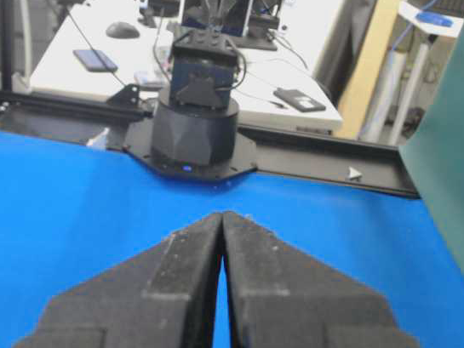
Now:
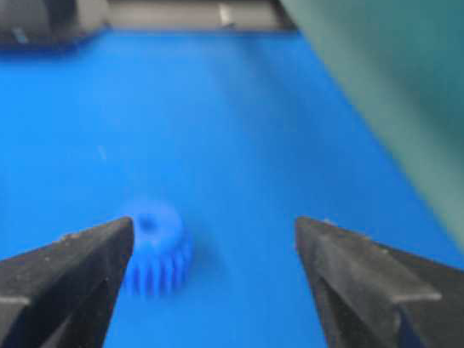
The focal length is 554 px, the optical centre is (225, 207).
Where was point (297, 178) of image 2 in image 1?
hidden
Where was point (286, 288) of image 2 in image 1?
out of view
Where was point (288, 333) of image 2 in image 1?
out of view
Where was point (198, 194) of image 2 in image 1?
hidden
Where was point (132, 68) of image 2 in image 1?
[270, 205]
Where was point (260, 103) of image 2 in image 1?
[377, 255]
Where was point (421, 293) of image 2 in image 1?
on the gripper
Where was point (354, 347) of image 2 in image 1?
on the gripper
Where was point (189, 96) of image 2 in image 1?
[316, 238]
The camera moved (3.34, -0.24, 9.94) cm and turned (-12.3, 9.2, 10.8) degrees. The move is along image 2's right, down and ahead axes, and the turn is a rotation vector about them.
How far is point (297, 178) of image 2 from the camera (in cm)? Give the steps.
Same point in image 1: hidden, so can't triangulate
Depth by eye ≈ 51.9 cm
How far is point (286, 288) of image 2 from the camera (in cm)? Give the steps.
Same point in image 1: out of view, so can't triangulate
Depth by eye ≈ 41.0 cm
